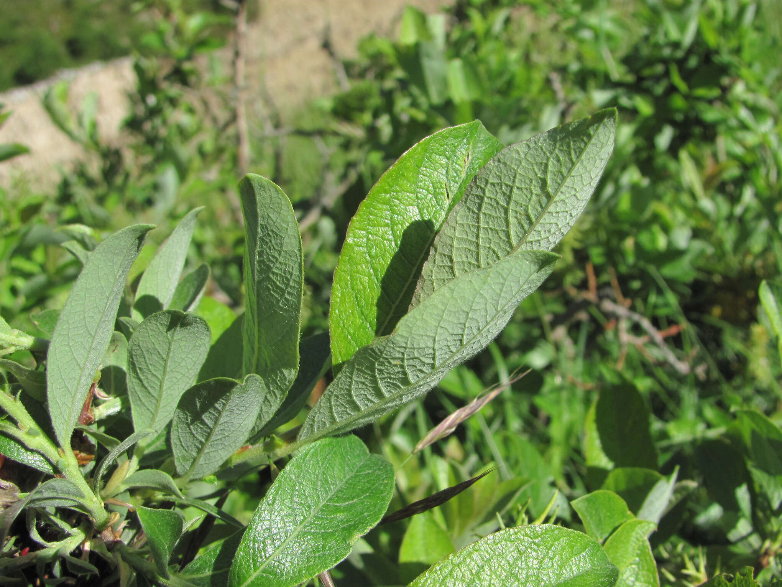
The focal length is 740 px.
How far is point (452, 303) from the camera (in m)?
0.110
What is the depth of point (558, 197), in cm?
11.7
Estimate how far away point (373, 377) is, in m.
0.117
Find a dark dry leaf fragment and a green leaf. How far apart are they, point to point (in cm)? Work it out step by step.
Dark dry leaf fragment: pixel (432, 499), depth ≈ 12.6 cm
Green leaf: pixel (427, 343), depth ≈ 11.2 cm
Offset across the image ≈ 2.8 cm
Depth offset = 12.6 - 11.2 = 1.4 cm
Distance = √(offset across the image² + depth offset²) = √(2.8² + 1.4²) = 3.1 cm
